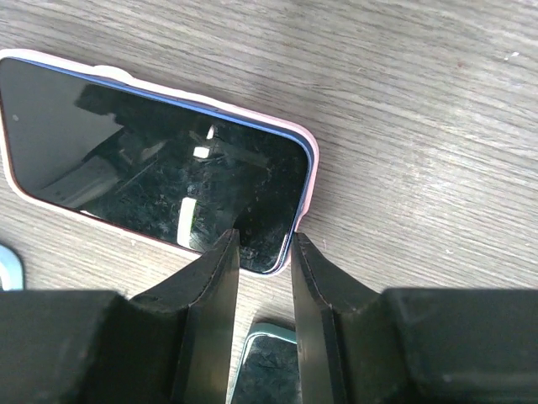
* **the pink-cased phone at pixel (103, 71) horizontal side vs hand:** left
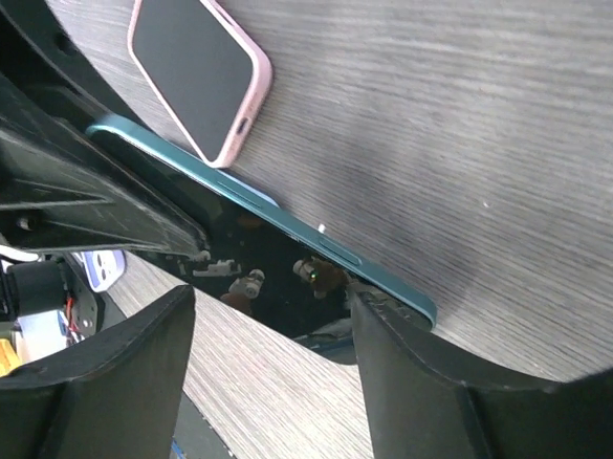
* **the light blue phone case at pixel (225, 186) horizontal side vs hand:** left
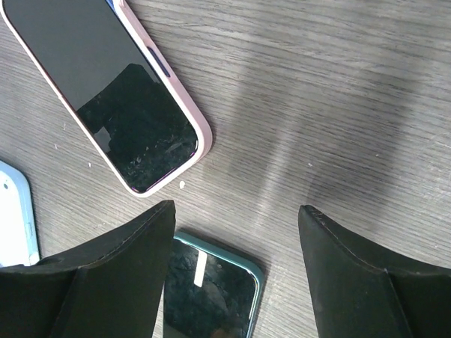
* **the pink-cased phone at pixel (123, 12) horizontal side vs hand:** left
